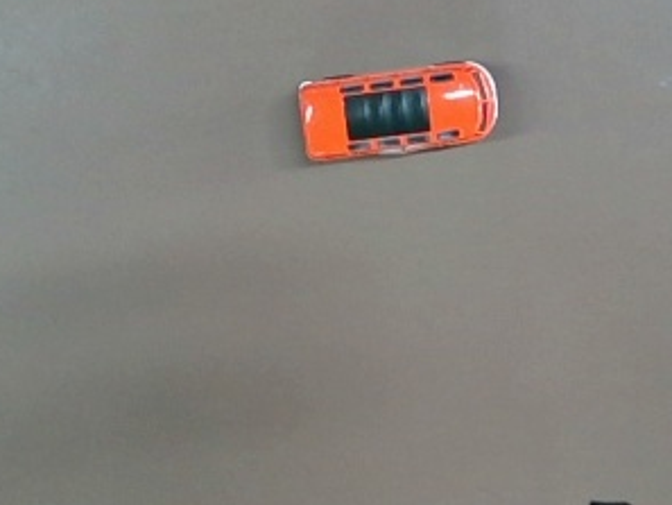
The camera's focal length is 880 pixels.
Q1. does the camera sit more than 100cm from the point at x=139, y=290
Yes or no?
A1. no

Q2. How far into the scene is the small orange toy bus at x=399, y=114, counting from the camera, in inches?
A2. 20.8in

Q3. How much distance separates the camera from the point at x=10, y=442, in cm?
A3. 64.8cm

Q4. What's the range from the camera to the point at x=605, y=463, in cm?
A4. 60.9cm

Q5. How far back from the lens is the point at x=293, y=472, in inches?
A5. 24.9in

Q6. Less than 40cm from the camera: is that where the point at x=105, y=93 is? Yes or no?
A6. no

